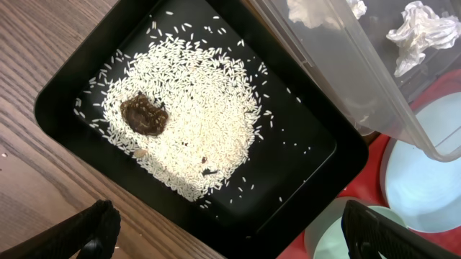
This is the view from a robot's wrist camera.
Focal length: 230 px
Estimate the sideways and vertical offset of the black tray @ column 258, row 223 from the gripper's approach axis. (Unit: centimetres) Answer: Right 3.3 centimetres, then down 15.5 centimetres.
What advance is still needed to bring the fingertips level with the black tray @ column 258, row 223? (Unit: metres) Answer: 0.135 metres.
